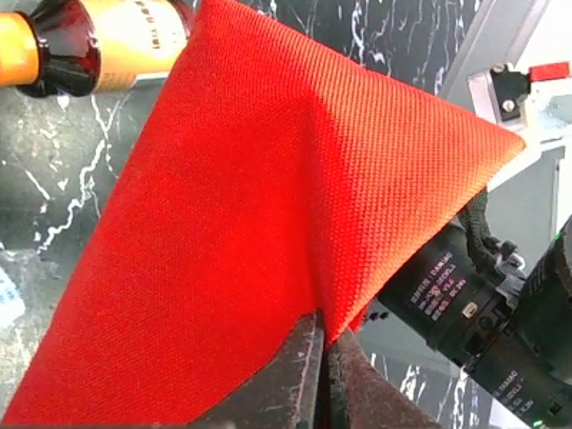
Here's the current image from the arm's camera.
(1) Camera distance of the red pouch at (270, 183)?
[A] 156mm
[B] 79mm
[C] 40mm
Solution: [A] 156mm
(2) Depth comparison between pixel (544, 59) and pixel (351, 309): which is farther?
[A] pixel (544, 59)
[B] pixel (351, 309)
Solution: [A] pixel (544, 59)
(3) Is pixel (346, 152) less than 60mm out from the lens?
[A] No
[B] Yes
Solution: [A] No
